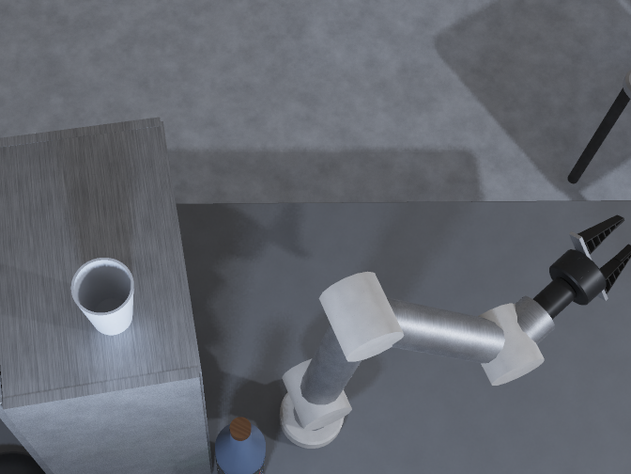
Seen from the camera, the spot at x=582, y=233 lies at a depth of one hundred forty-eight centimetres.
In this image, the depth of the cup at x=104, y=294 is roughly one hundred twenty centimetres.
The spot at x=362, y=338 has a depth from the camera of one hundred twenty-nine centimetres.
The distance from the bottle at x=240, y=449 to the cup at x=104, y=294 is thirty-nine centimetres.
